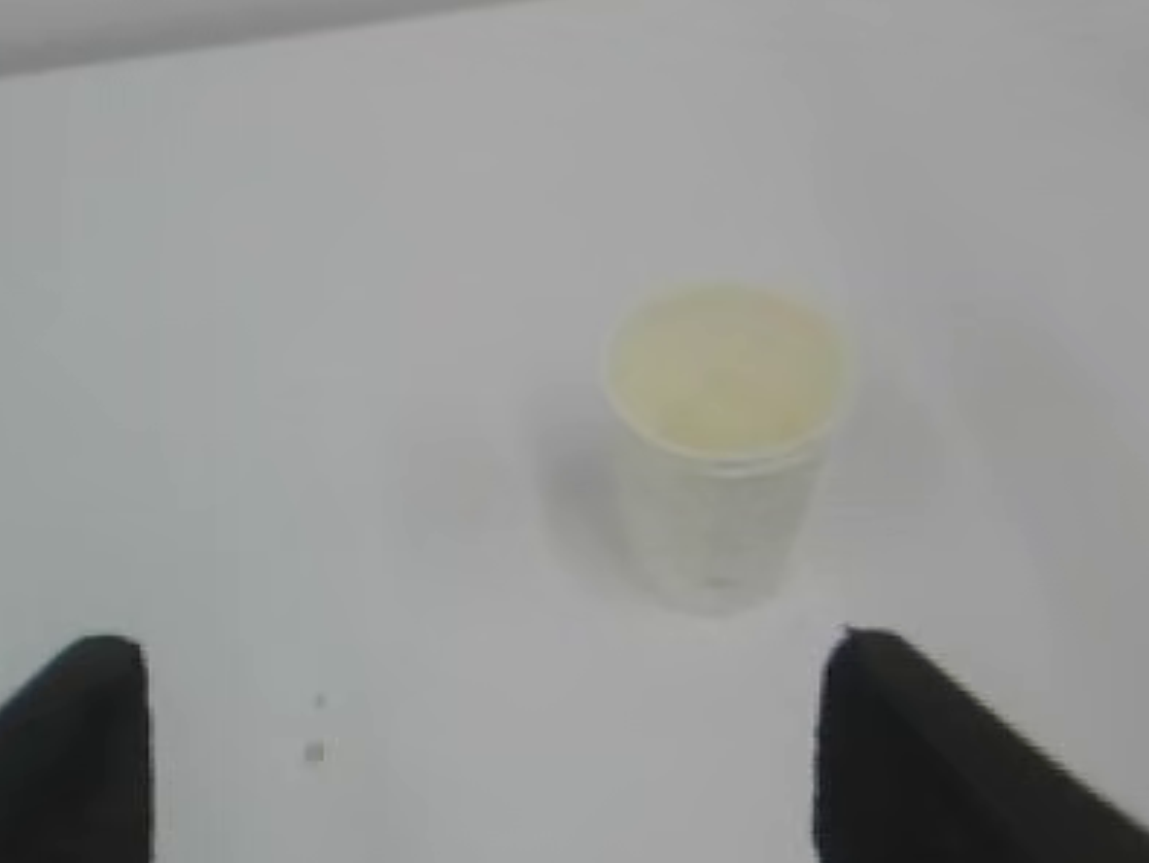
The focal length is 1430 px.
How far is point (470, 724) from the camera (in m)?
0.430
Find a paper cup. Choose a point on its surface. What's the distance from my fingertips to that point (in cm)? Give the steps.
Where the fingertips would meet: pixel (484, 741), depth ≈ 12.0 cm
Paper cup: pixel (727, 374), depth ≈ 45.8 cm
Forward = object depth - fingertip depth = 45.8 - 12.0 = 33.8 cm
Right of the fingertips ≈ 8.4 cm
Down from the fingertips ≈ -2.8 cm
Distance = √(forward² + right² + down²) = √(33.8² + 8.4² + (-2.8)²) = 34.9 cm
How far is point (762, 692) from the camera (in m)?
0.431
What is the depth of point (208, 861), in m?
0.405
